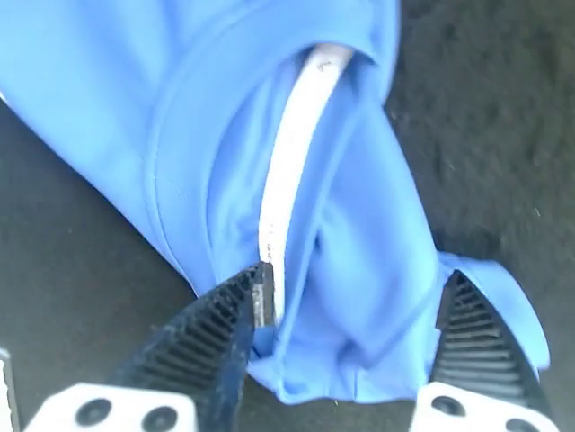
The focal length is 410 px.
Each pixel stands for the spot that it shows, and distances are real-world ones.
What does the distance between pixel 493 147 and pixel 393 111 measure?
1.70 inches

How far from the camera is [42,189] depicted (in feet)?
0.603

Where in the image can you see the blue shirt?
[225, 135]

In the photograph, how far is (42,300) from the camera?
202mm

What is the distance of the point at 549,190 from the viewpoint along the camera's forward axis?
0.170 metres

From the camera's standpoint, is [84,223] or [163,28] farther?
[84,223]

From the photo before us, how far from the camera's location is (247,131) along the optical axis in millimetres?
142

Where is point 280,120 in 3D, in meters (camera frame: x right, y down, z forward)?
(-0.001, -0.031, 0.142)

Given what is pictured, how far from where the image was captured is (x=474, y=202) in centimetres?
17.4

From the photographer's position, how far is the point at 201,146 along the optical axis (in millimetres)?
143

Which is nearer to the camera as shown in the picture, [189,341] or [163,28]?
[189,341]

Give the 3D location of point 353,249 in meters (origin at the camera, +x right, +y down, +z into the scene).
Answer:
(0.026, 0.014, 0.147)

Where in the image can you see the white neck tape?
(287, 162)

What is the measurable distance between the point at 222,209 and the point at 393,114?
0.077 metres

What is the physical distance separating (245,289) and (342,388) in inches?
2.98

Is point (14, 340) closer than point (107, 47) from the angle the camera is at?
No

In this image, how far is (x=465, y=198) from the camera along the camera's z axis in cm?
17.4

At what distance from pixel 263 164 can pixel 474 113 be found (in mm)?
86

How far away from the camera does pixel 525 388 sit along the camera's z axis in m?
0.081
